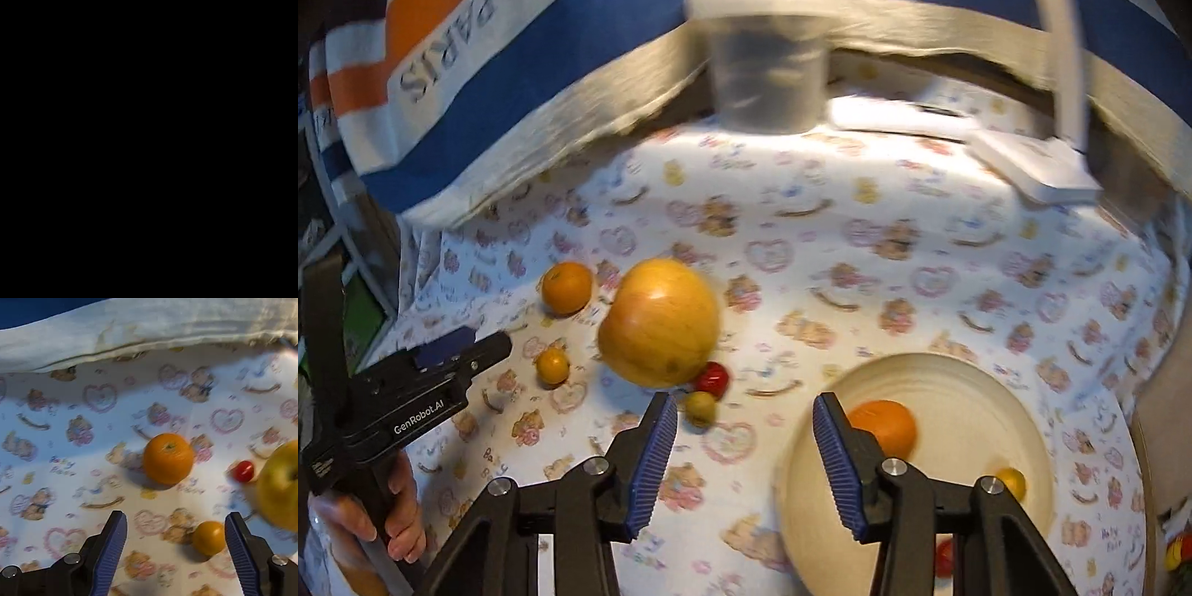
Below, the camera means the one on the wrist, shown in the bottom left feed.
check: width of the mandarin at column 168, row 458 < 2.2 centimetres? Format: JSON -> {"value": false}
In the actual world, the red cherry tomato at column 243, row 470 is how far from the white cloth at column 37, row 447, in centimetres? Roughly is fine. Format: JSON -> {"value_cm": 23}
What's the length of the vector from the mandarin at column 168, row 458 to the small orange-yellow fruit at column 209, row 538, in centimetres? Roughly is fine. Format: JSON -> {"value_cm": 8}
